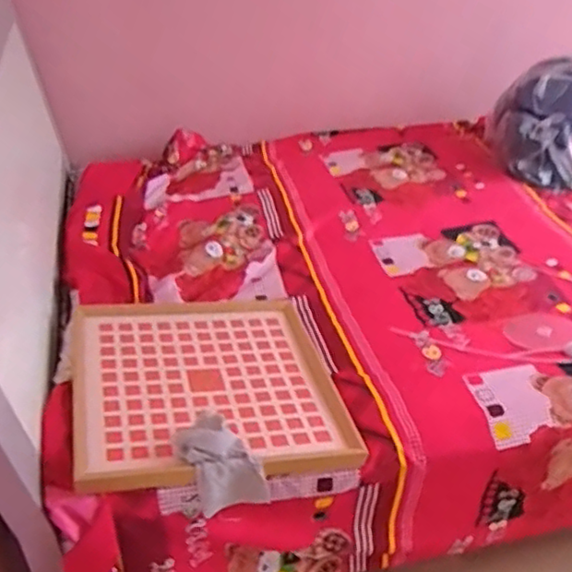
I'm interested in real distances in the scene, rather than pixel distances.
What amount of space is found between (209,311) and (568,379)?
30.05 inches

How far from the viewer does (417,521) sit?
1.179 meters

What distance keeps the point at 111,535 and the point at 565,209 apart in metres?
1.620

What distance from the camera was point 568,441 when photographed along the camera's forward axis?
1174 millimetres

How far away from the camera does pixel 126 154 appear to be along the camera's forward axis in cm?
235.7

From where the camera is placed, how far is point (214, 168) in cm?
207.4

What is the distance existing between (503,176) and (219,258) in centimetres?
103.3

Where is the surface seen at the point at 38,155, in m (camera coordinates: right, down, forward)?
(-0.560, -0.293, 1.410)

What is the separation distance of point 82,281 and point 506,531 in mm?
1074

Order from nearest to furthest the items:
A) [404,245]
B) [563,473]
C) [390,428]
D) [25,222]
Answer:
[390,428] → [563,473] → [25,222] → [404,245]

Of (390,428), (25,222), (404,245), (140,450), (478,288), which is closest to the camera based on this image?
(140,450)

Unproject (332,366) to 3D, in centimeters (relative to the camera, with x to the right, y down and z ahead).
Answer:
(9.5, 16.6, 126.6)

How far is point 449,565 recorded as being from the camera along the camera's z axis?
1.515 m

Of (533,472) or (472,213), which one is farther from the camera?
(472,213)

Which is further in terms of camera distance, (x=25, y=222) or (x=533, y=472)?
(x=25, y=222)

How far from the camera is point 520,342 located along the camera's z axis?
136.2 centimetres

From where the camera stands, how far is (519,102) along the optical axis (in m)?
2.064

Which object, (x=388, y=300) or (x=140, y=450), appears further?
(x=388, y=300)

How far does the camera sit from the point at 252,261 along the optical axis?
1.614 metres

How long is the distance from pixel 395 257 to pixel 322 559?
81.0 cm

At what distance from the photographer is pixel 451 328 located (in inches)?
54.97

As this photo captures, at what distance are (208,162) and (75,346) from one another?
1.004m

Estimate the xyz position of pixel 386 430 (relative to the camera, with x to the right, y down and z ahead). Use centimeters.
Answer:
(18.1, 26.1, 110.7)
